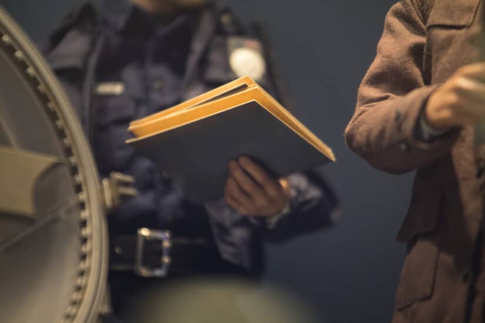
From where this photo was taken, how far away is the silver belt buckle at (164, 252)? 1275 millimeters
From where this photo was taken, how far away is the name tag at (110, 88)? 1369 millimeters
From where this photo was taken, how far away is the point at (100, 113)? 1355 millimeters
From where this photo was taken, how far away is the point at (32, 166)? 1035 millimeters
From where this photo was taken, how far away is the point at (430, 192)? 857 millimeters
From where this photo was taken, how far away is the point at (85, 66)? 1359 millimeters
